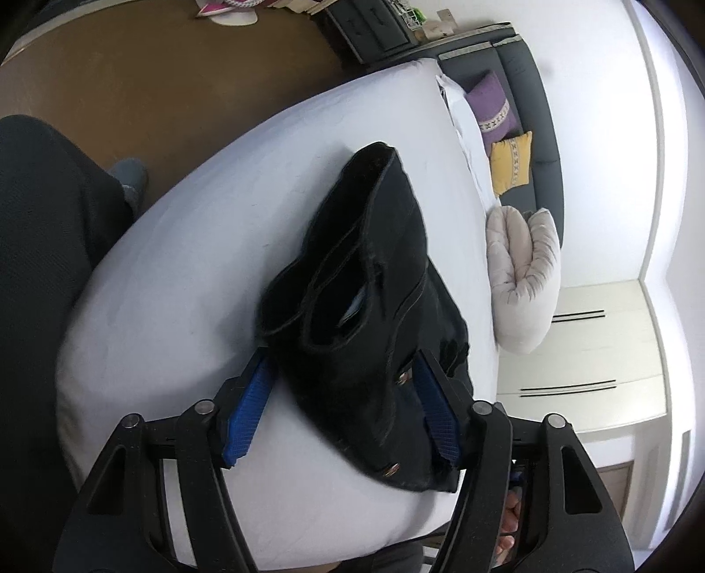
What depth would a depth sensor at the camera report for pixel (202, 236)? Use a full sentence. Seen from the camera, pixel (202, 236) lies at a depth of 0.128m.
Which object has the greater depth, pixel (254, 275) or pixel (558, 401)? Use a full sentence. As for pixel (254, 275) and pixel (558, 401), the farther away is pixel (558, 401).
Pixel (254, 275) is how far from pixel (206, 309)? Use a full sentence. A straight line from pixel (206, 309) to pixel (254, 275) would be 0.037m long.
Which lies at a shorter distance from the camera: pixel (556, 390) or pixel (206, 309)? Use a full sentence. Between pixel (556, 390) and pixel (206, 309), the one more in the foreground is pixel (206, 309).
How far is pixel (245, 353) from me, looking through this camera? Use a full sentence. From the look of it, pixel (245, 353) is 0.141m from the camera.
